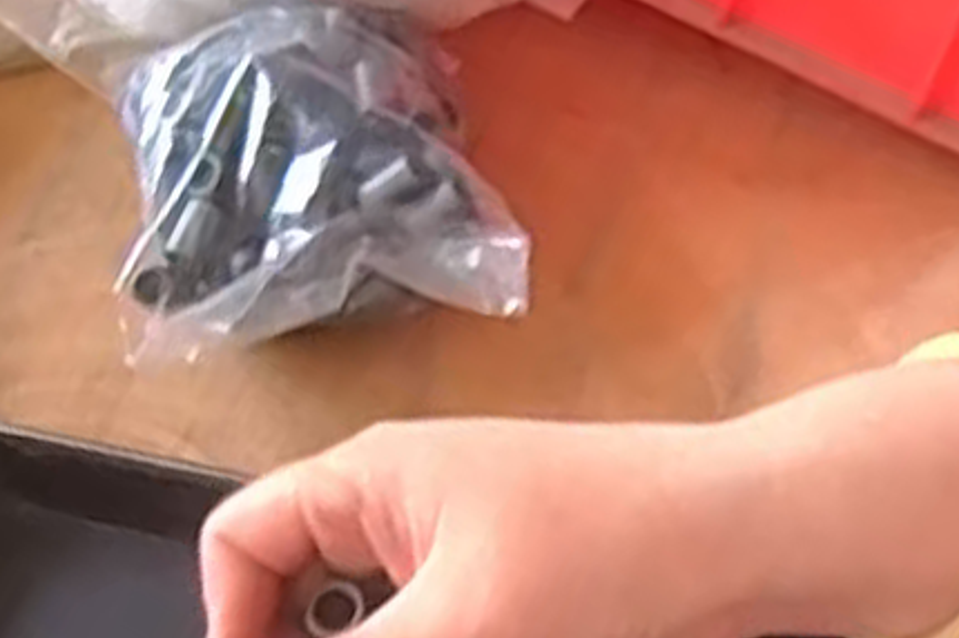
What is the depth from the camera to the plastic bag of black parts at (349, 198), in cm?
49.3
